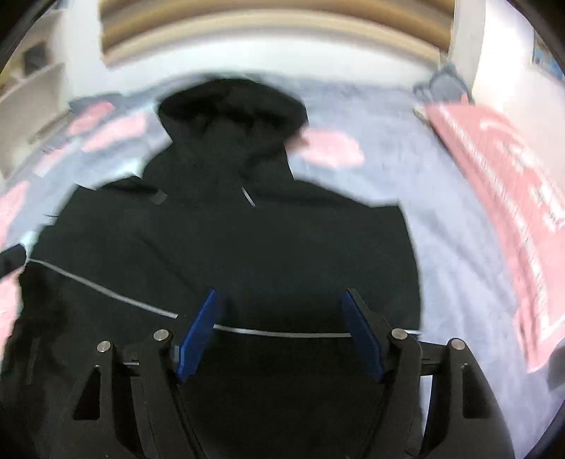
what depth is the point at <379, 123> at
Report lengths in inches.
17.6 inches
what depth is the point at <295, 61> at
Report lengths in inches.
23.3 inches
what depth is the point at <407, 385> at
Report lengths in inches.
1.8 inches
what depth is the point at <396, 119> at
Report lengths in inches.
18.7 inches
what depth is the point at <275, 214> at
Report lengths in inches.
9.5 inches
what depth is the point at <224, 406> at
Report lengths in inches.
4.6 inches
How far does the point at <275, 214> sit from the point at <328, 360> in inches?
6.3 inches
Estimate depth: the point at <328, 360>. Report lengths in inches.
5.7 inches
